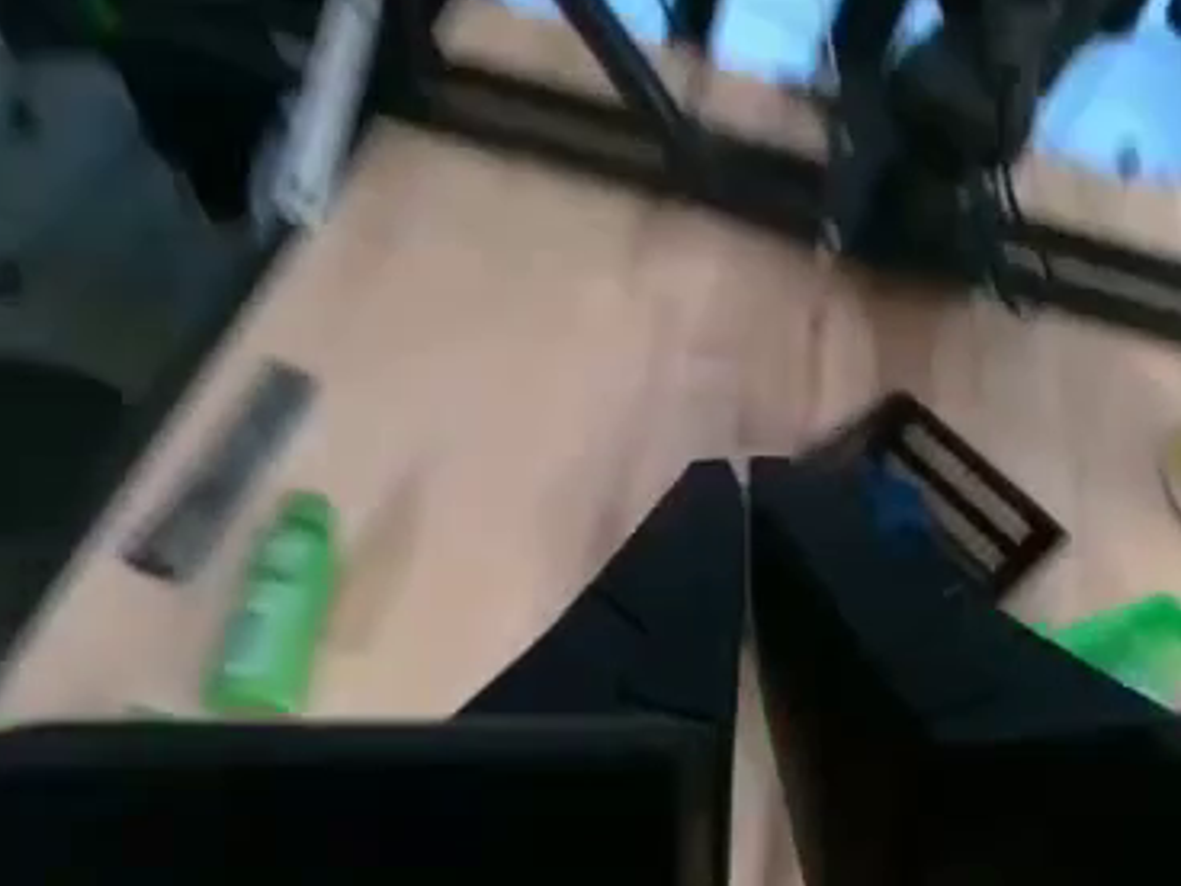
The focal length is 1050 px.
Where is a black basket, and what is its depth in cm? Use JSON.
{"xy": [996, 528], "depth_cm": 51.9}
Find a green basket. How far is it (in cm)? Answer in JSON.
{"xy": [1137, 640], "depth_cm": 47.6}
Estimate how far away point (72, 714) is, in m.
0.41
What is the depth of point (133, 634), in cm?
43.8
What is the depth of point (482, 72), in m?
0.74
